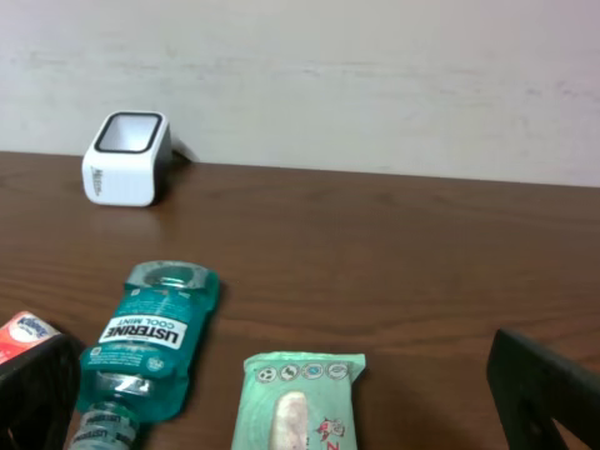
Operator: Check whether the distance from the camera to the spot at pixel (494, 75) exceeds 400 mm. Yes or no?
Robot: yes
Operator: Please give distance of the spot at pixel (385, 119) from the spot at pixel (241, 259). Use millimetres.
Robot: 300 mm
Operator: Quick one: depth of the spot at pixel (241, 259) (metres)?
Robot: 0.409 m
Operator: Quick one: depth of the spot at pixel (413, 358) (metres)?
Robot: 0.311 m
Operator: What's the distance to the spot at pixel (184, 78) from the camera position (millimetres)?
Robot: 553 mm
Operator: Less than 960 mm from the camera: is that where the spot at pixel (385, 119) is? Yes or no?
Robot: yes
